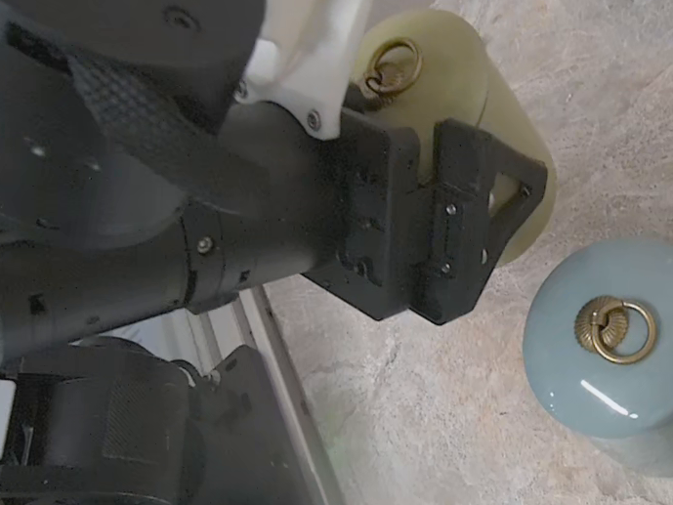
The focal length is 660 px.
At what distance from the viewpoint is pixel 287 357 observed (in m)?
0.49

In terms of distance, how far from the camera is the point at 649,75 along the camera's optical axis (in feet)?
1.29

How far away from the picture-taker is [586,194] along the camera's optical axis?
0.39 metres

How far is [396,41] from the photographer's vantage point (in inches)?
10.91

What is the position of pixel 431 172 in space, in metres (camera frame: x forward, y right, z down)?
(0.256, 0.037, -0.028)

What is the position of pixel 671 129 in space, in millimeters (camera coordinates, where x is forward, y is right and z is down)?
(366, 198, -71)

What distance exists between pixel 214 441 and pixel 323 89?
241mm

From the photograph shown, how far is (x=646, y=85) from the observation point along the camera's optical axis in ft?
1.29

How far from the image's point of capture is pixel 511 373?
0.37 m

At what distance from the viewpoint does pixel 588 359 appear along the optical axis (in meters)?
0.23

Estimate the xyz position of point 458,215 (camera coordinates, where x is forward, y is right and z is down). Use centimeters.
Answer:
(24.9, 4.6, -1.3)

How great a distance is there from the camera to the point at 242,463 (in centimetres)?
41.4

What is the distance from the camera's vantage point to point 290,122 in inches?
9.34

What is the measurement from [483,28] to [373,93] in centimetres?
27.7

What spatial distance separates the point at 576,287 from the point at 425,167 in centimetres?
7.3

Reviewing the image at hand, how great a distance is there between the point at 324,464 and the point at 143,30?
320 millimetres
